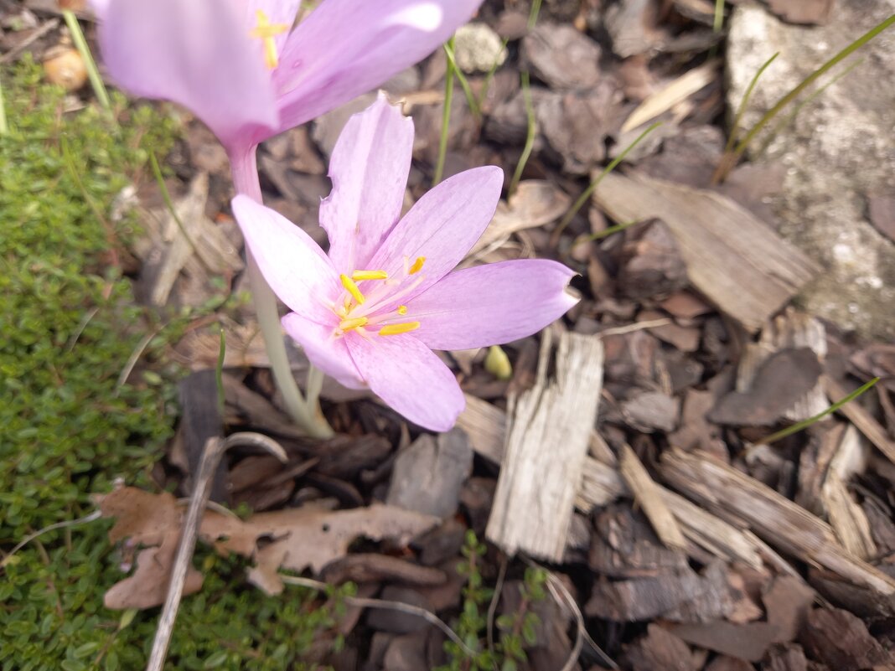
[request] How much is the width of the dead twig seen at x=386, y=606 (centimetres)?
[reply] 0.2
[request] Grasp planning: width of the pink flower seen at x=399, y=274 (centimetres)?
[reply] 5.3
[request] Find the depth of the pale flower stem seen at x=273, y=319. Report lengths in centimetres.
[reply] 14.1
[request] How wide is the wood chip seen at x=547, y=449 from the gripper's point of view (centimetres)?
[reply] 2.0
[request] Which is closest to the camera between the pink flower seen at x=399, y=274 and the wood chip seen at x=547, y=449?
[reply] pink flower
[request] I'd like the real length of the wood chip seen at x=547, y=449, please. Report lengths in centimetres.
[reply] 5.8
